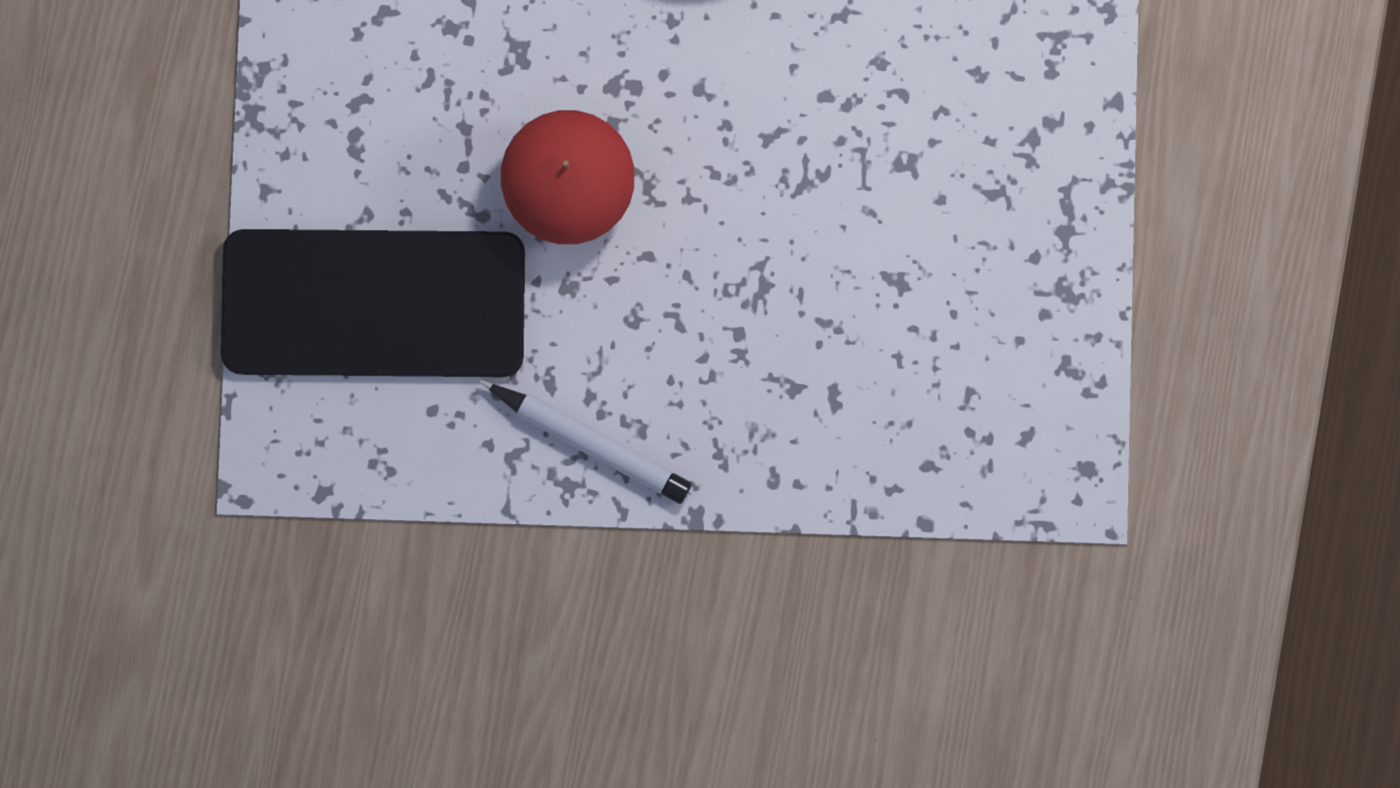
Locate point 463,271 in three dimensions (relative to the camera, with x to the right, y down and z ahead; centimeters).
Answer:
(-11.5, -6.0, 225.8)

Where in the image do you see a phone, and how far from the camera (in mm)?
(373, 303), 2256 mm

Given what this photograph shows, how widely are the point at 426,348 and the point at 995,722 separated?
1.081 ft

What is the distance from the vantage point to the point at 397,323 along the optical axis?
225.5cm

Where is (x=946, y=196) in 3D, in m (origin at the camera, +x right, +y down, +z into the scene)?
(0.121, -0.097, 2.273)

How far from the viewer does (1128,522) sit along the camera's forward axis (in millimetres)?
2256

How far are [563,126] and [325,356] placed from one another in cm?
16.3

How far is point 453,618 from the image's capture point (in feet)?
7.375

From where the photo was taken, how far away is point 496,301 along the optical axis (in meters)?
2.257

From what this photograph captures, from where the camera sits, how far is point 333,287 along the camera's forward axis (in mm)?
2257

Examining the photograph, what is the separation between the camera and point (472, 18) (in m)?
2.282

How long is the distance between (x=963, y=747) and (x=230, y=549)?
14.46 inches

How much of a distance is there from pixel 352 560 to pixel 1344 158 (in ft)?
1.717

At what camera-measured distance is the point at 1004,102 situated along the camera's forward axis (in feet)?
7.477

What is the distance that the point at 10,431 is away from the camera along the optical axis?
7.408ft
